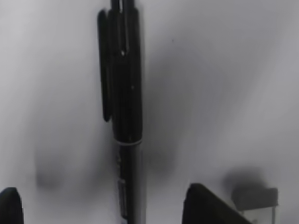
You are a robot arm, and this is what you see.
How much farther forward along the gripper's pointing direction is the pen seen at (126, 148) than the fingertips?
7 millimetres
